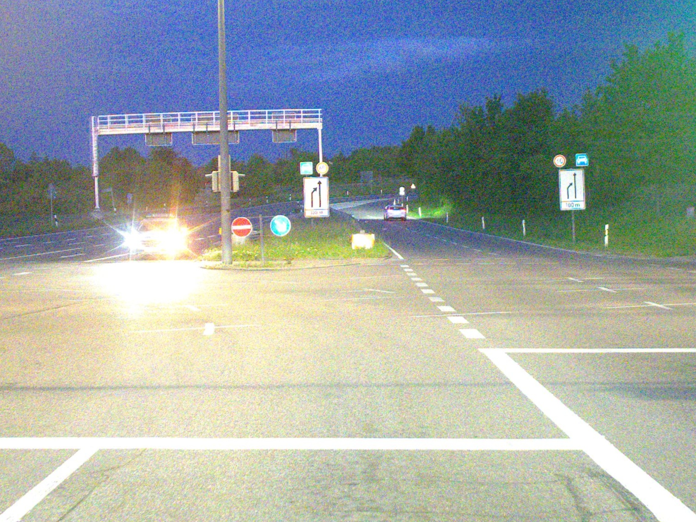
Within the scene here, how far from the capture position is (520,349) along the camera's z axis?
60.4 feet

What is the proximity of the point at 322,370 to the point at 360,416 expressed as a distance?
3722mm

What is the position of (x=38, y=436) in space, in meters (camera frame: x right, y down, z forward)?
(-2.21, 1.25, 11.21)

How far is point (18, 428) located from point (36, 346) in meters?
7.44

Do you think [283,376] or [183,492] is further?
[283,376]

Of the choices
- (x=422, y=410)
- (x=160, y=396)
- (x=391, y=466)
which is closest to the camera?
(x=391, y=466)

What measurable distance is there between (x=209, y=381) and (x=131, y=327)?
302 inches

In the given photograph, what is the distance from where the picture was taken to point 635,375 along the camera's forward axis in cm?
1539

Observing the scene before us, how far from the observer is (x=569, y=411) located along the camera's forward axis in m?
12.7

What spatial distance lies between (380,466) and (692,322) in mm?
14238

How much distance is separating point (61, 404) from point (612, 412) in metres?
4.56

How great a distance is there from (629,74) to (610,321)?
55572 mm

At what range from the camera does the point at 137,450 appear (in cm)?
1053

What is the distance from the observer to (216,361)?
16941 millimetres

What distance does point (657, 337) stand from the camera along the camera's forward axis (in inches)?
808

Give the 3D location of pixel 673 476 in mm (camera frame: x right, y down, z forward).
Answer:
(1970, 1295, 9449)

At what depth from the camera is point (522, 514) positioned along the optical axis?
8.32m

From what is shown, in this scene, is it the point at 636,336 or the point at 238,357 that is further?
the point at 636,336

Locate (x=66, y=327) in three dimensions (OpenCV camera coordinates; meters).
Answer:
(-4.01, 0.94, 22.37)

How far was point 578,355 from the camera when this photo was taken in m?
17.7

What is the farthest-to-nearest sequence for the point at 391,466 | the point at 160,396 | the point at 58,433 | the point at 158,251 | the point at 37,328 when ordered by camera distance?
the point at 158,251 → the point at 37,328 → the point at 160,396 → the point at 58,433 → the point at 391,466

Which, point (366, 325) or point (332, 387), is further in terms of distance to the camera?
point (366, 325)

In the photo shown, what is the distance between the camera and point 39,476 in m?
9.58
